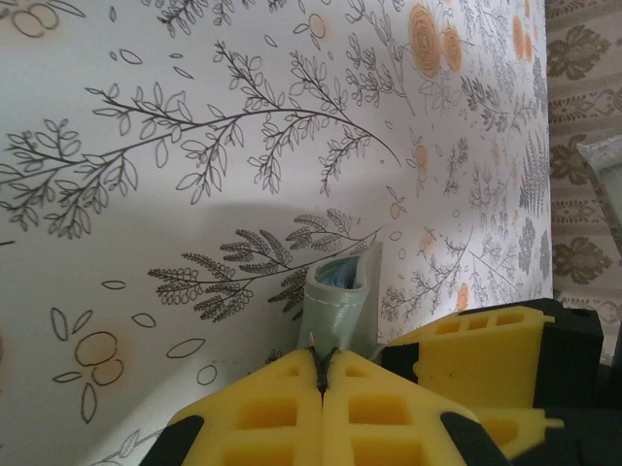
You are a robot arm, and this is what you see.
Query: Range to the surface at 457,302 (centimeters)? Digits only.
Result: 24.9
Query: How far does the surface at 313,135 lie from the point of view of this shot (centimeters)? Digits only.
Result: 14.3
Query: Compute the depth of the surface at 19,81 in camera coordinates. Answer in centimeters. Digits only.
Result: 7.6
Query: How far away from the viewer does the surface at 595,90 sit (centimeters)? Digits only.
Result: 49.1
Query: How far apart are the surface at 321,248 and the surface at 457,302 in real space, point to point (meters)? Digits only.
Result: 0.143
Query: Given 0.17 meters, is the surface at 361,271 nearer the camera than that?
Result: yes
